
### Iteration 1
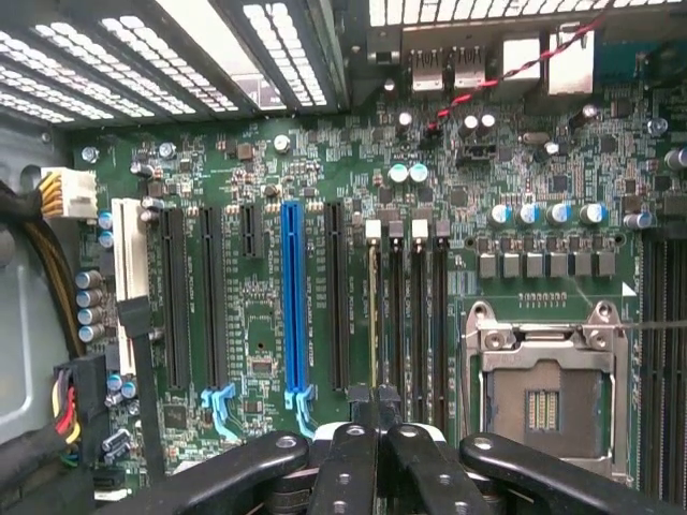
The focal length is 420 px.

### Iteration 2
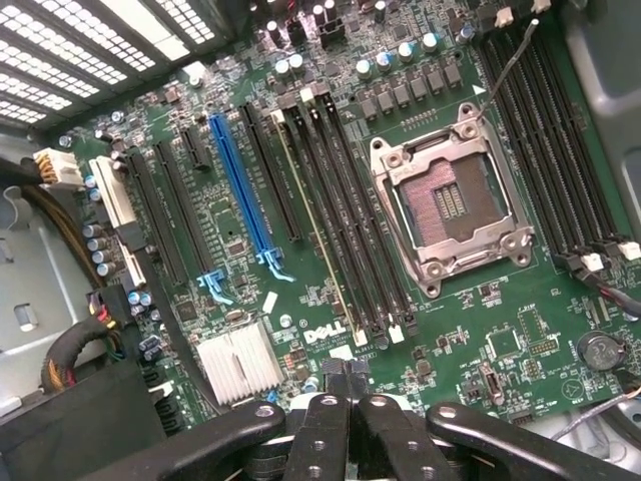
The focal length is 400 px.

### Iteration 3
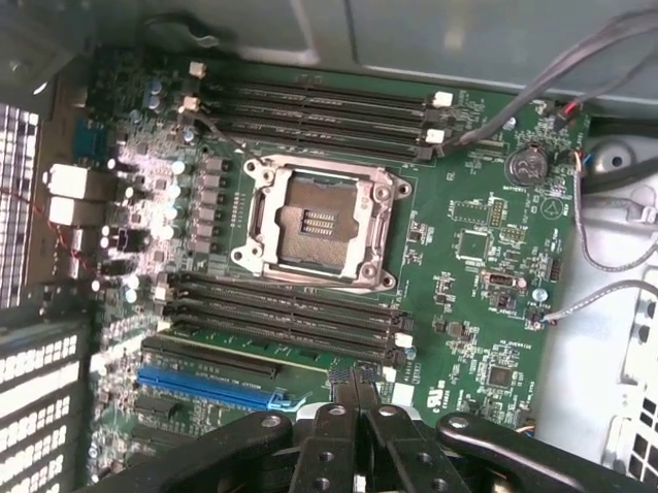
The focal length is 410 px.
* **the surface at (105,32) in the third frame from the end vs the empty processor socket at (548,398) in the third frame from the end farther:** the empty processor socket at (548,398) in the third frame from the end
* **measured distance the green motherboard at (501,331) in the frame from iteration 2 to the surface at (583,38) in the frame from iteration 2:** 0.174 m
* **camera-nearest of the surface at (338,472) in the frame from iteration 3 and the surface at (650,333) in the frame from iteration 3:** the surface at (338,472) in the frame from iteration 3
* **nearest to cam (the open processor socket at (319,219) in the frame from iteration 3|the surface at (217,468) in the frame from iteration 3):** the surface at (217,468) in the frame from iteration 3
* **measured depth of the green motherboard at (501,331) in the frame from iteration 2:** 0.240 m
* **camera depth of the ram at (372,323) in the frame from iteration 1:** 0.204 m
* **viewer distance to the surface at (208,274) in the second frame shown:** 0.248 m
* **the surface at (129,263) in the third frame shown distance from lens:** 0.269 m
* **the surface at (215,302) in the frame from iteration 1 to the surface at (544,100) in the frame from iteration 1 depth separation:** 0.036 m
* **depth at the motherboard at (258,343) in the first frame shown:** 0.213 m
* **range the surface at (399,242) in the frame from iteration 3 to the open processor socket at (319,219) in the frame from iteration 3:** 0.051 m
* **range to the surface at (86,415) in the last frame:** 0.278 m
